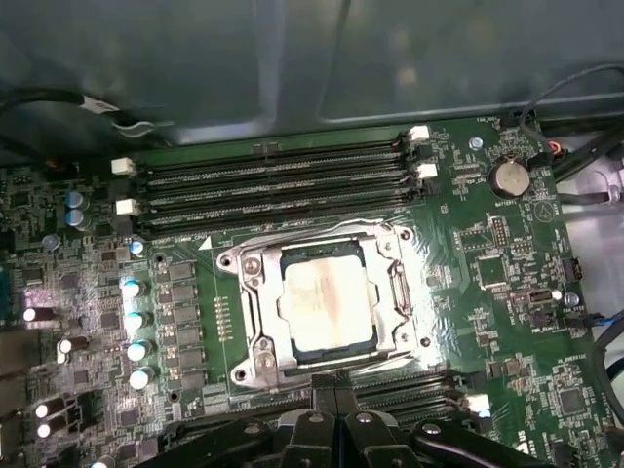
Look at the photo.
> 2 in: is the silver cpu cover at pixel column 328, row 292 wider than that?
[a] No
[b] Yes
[b]
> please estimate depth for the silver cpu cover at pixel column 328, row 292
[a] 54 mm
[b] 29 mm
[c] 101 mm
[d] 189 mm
[d]
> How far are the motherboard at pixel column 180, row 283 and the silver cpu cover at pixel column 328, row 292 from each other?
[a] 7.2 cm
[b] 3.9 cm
[a]
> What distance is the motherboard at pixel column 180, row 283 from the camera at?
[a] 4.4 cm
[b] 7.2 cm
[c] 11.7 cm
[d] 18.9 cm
[d]
